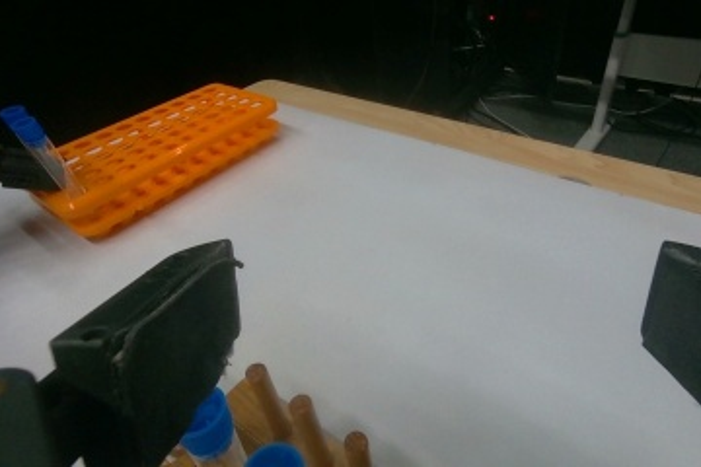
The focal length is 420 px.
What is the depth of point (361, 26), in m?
1.525
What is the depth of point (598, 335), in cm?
27.8
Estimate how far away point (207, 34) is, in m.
1.230
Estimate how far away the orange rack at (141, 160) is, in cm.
42.5
